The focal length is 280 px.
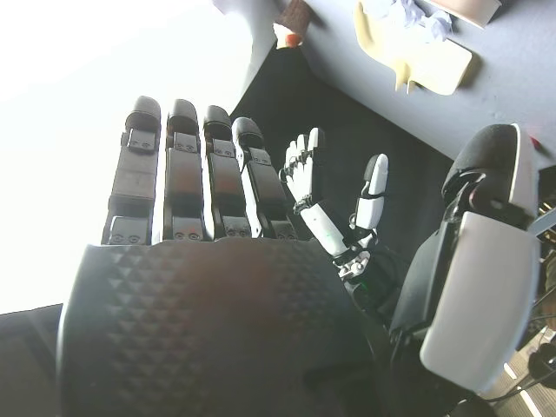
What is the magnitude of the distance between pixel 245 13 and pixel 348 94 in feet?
1.192

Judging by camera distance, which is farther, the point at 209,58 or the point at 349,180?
the point at 349,180

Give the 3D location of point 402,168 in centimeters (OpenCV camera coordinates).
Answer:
(34.1, -15.2, 76.1)

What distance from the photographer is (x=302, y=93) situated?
2.500 feet

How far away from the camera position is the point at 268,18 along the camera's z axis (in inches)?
21.94

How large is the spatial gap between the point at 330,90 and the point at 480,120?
417 millimetres

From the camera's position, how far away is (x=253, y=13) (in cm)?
52.6

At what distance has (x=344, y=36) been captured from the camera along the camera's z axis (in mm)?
512

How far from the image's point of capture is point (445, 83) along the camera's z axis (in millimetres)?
414

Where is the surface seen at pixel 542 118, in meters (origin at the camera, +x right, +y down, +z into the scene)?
(0.350, -0.140, 0.345)

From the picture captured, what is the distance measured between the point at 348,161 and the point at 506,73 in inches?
17.58

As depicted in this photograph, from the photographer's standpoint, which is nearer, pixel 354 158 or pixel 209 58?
pixel 209 58

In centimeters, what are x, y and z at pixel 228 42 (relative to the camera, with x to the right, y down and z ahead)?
(-9.9, -35.0, 52.1)

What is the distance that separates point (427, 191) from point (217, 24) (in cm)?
65.2

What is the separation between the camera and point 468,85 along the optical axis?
398 millimetres

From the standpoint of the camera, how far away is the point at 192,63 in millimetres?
490

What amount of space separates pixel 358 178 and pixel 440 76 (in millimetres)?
364

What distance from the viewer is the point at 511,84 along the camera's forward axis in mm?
334

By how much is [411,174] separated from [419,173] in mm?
22

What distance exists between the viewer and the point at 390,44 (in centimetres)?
43.3
